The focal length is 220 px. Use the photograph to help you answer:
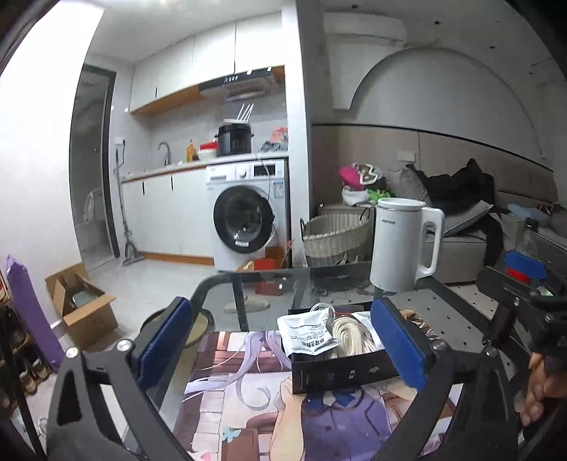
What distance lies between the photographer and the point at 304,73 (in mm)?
1253

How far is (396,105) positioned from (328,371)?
2202 millimetres

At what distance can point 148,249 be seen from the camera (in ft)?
6.40

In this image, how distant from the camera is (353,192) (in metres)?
1.57

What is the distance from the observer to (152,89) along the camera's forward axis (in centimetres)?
161.0

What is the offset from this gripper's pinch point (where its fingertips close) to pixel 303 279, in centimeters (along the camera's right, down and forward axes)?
(6.6, 9.2, 49.9)

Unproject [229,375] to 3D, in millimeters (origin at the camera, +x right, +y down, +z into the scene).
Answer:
(-80, 214, 279)

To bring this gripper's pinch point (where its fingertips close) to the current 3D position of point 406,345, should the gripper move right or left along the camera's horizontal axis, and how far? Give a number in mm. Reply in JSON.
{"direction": "right", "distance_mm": 53}

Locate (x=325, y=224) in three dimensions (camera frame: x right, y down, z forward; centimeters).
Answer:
(30.7, -8.3, 151.8)

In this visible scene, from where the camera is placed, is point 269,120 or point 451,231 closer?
point 451,231

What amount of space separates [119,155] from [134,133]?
1.110 feet

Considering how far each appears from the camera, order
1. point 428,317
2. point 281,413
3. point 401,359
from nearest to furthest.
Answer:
point 401,359, point 281,413, point 428,317

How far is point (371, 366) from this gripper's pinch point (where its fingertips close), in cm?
20.8

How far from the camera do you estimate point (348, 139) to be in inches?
69.86

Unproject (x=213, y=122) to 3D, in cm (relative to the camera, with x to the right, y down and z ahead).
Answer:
(-70.9, -118.1, 197.3)

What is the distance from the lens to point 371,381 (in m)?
0.24

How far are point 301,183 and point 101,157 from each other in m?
2.04

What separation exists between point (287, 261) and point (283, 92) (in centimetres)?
159.4

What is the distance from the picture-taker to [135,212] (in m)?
1.87

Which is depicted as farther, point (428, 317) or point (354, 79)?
point (354, 79)

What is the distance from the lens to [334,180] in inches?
74.55

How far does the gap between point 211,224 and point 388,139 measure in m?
1.72

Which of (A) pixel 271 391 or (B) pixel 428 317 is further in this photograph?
(B) pixel 428 317

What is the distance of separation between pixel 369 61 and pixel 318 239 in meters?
1.81

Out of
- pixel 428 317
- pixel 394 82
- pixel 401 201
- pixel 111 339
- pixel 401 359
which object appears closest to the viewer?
pixel 401 359

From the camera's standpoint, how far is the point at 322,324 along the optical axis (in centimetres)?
27.5

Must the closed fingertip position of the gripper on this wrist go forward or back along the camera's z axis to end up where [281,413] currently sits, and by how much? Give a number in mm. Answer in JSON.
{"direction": "forward", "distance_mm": 82}
